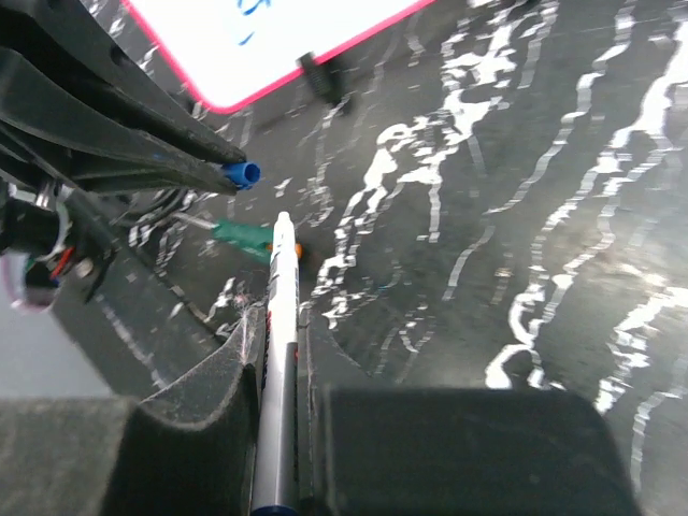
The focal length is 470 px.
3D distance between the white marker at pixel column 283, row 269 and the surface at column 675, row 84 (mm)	244
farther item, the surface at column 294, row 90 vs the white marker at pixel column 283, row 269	surface at column 294, row 90
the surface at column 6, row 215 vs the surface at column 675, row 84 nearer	surface at column 675, row 84
